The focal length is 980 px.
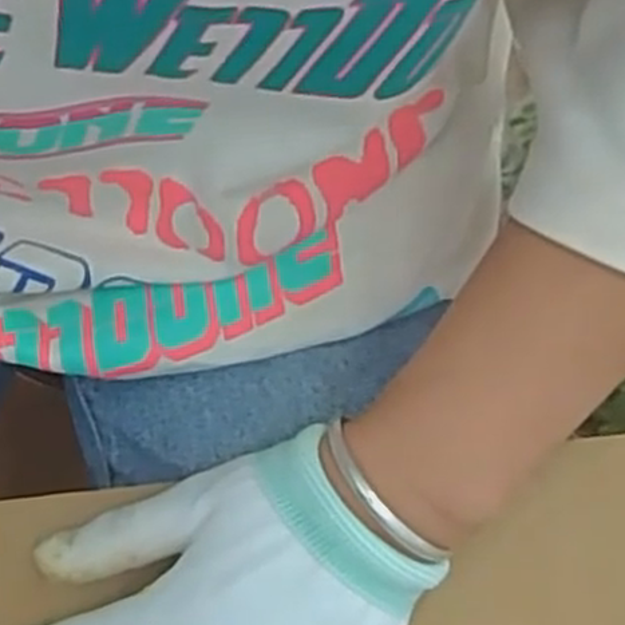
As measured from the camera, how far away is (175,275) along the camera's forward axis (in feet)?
1.250

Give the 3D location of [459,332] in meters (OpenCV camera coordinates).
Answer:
(0.046, 0.008, 0.333)

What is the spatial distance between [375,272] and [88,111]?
13.4 centimetres

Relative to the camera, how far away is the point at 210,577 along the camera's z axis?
32.2 cm

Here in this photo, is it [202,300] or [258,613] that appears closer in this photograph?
[258,613]

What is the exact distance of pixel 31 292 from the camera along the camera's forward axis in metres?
0.380

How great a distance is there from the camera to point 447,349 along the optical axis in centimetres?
33.3

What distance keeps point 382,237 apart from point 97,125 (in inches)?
4.95

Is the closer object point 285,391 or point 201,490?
point 201,490

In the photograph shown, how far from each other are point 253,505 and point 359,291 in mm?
101

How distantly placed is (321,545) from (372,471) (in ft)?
0.097

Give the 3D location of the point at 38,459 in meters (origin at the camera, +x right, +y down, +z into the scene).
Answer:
(-0.232, 0.123, 0.804)

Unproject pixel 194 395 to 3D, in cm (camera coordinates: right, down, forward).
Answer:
(-4.8, 3.4, 39.6)

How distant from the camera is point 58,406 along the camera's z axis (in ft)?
2.730

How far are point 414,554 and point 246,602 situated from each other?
0.193ft

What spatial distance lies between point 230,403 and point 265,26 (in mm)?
166

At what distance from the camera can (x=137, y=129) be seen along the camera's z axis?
0.330 m

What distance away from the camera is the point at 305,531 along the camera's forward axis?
326 millimetres

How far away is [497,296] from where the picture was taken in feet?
1.083

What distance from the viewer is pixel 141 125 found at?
33.0 centimetres
